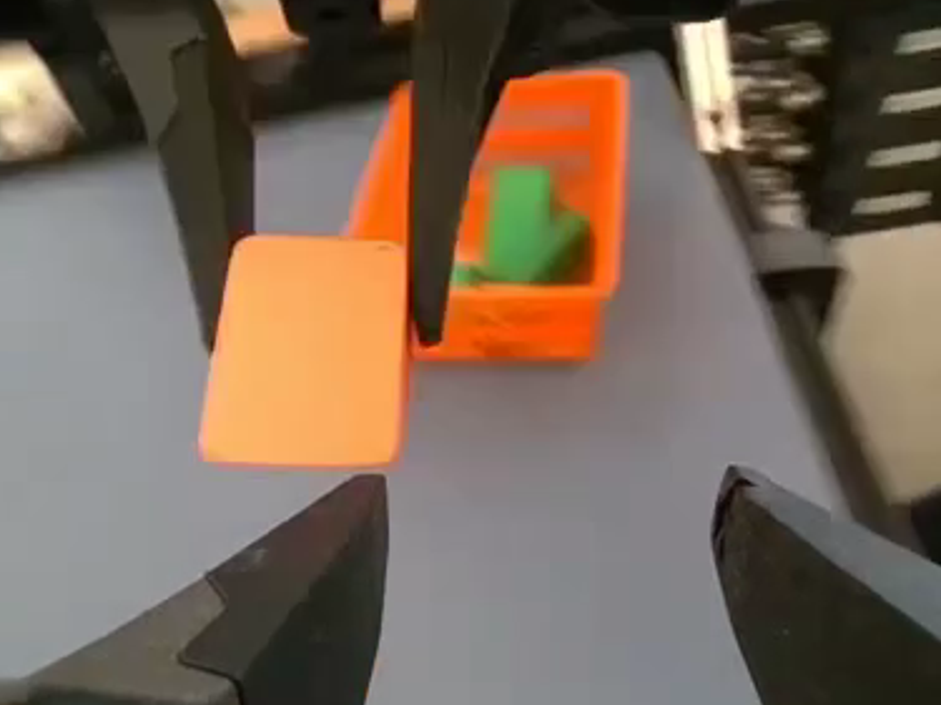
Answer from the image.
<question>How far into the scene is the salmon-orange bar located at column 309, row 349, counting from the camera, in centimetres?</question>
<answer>12.8 centimetres</answer>
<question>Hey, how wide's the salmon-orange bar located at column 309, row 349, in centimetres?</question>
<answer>3.0 centimetres</answer>
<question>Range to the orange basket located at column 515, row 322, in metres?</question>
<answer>0.336 metres</answer>
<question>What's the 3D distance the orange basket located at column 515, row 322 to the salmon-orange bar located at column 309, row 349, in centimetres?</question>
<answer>21.3 centimetres</answer>
